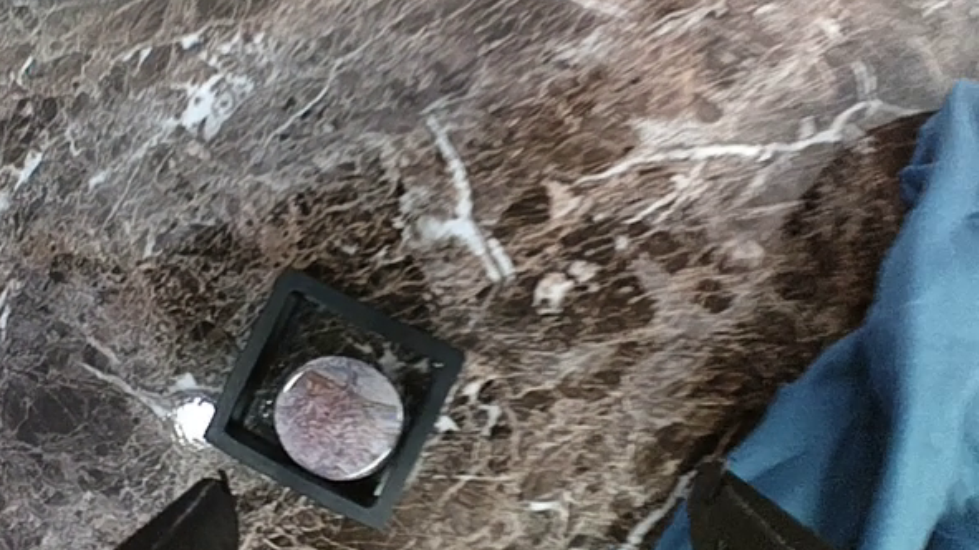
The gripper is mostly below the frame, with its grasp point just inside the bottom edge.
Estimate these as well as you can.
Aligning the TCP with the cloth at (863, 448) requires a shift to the right.
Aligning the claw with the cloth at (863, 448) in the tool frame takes 15.4 cm to the right and 5.6 cm down.
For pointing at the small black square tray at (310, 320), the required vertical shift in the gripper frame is down.
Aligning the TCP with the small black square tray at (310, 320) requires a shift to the left.
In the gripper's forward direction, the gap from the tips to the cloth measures 4.8 cm.
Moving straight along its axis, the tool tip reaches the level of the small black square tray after 10.7 cm.
